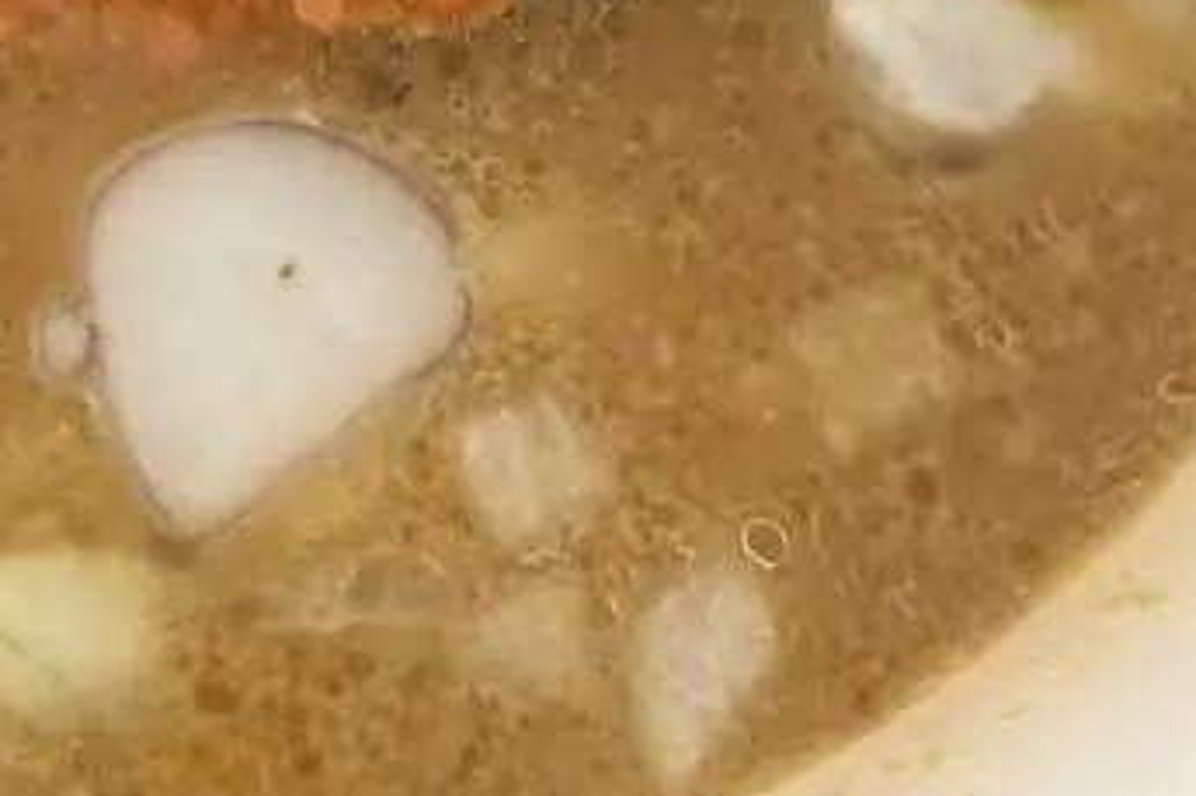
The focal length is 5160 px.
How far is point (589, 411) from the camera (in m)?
0.43
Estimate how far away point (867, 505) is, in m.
0.42
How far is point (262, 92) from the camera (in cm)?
43.3
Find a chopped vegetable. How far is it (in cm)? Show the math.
Location: (259, 307)
Edges: (137, 477), (366, 154)
Apparent size = √((366 − 137)² + (477 − 154)²) = 396 px
Real size ≈ 3.3 cm
Depth = focal length × real size / apparent size = 5160 × 3.3 / 396 = 43.0 cm
